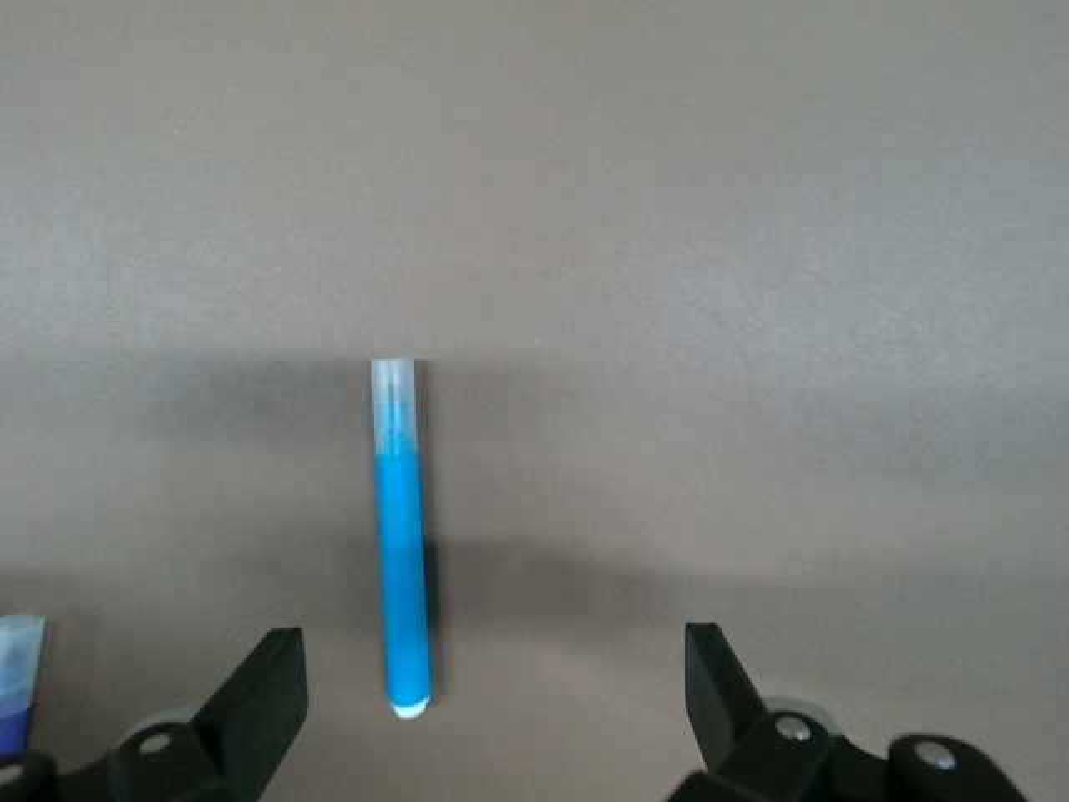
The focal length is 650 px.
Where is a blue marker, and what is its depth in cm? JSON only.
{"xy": [403, 560], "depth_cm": 22.9}
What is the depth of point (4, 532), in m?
0.248
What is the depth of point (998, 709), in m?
0.234
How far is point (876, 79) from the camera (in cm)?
22.0
